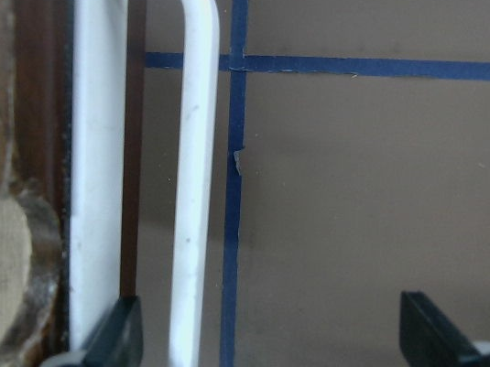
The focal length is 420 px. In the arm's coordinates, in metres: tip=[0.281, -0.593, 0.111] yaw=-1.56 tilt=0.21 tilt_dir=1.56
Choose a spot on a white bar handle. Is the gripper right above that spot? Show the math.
White bar handle: at (192, 156)
Spot straight below the gripper: (290, 225)
Gap right in the picture ≈ -0.012 m
Gap up in the picture ≈ 0.061 m
Picture right, in the arm's axes = (cos(yaw), sin(yaw)) = (cos(-1.56), sin(-1.56)) = (0.011, -1.000)
Picture up, in the arm's axes = (-sin(yaw), cos(yaw)) = (1.000, 0.011)
Move = gap right × picture right + gap up × picture up = -0.012 × (0.011, -1.000) + 0.061 × (1.000, 0.011) = (0.061, 0.013) m
Target = tip + move = (0.281, -0.593) + (0.061, 0.013) = (0.342, -0.580) m
Distance to move = √(0.061² + 0.013²) = 0.062 m
Lined up (within 0.02 m)? 0.062 ≥ 0.02, so no
